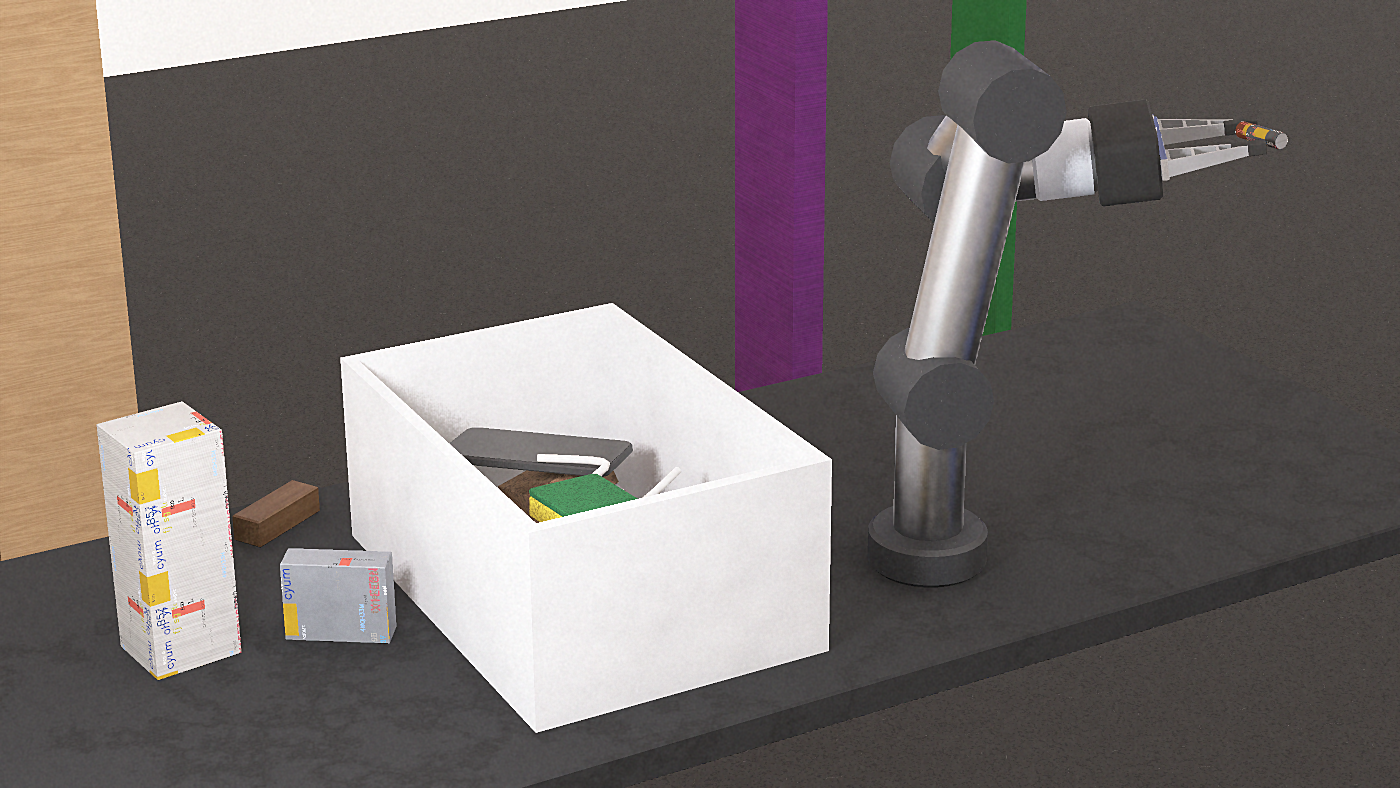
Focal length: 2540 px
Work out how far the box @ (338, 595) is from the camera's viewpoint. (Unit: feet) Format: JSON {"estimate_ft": 6.7}
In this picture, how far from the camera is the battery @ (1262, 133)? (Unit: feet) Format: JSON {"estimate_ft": 6.9}
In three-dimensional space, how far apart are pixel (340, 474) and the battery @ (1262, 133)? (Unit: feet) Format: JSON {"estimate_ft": 8.4}
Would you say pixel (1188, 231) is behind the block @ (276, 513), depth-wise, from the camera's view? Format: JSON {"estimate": true}
